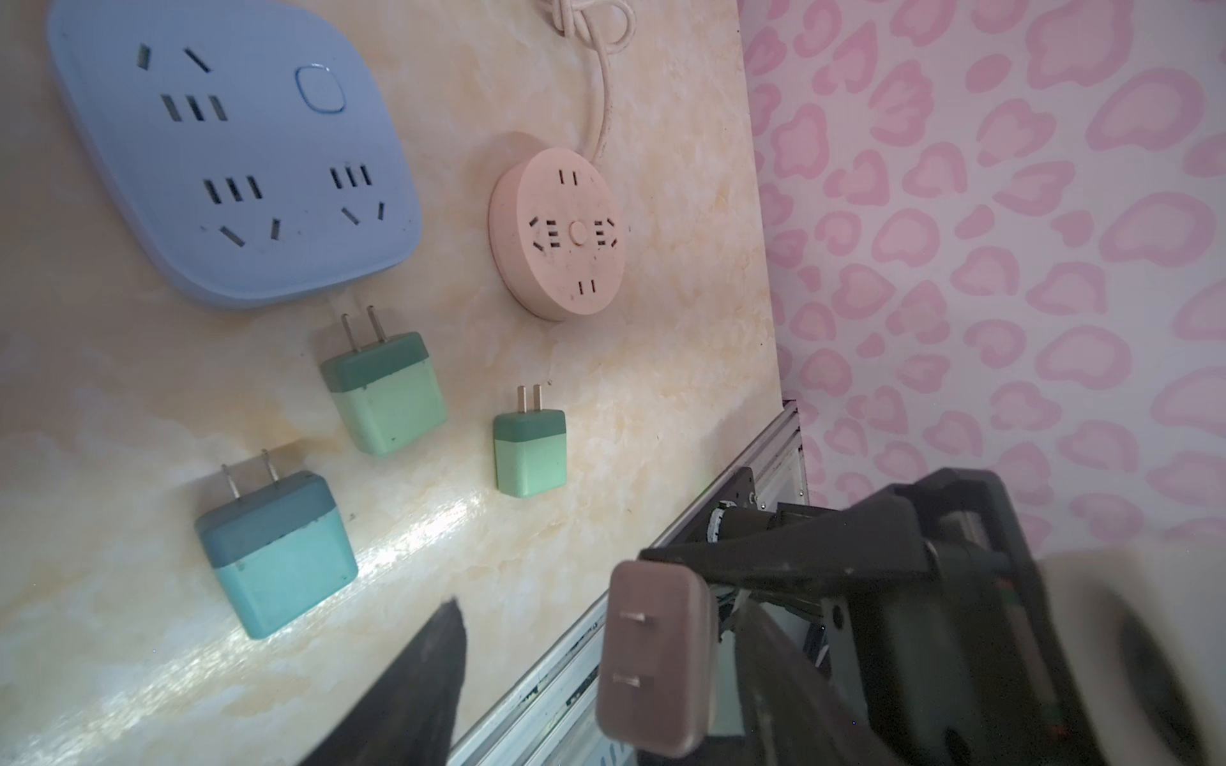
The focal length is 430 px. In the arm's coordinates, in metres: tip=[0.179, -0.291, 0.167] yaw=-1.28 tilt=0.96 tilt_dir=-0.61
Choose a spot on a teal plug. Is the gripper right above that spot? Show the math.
Teal plug: at (274, 538)
Where the gripper would land: (352, 527)
Error right in the image ≈ -0.028 m
Error up in the image ≈ 0.002 m
Image right, in the arm's axes = (cos(yaw), sin(yaw)) = (cos(-1.28), sin(-1.28)) = (0.287, -0.958)
Image up, in the arm's axes = (-sin(yaw), cos(yaw)) = (0.958, 0.287)
Move = error right · image right + error up · image up = -0.028 · (0.287, -0.958) + 0.002 · (0.958, 0.287) = (-0.006, 0.027) m
New position = tip + move = (0.179, -0.291) + (-0.006, 0.027) = (0.173, -0.264) m
Length of the move = √((-0.006)² + 0.027²) = 0.028 m
Lined up (within 0.02 m)? 0.028 ≥ 0.02, so no
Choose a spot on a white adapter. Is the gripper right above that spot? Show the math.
White adapter: at (236, 129)
Where the gripper would land: (352, 527)
Error right in the image ≈ -0.045 m
Error up in the image ≈ 0.141 m
Image right, in the arm's axes = (cos(yaw), sin(yaw)) = (cos(-1.28), sin(-1.28)) = (0.287, -0.958)
Image up, in the arm's axes = (-sin(yaw), cos(yaw)) = (0.958, 0.287)
Move = error right · image right + error up · image up = -0.045 · (0.287, -0.958) + 0.141 · (0.958, 0.287) = (0.122, 0.084) m
New position = tip + move = (0.179, -0.291) + (0.122, 0.084) = (0.301, -0.207) m
Length of the move = √(0.122² + 0.084²) = 0.148 m
Lined up (within 0.02 m)? 0.148 ≥ 0.02, so no
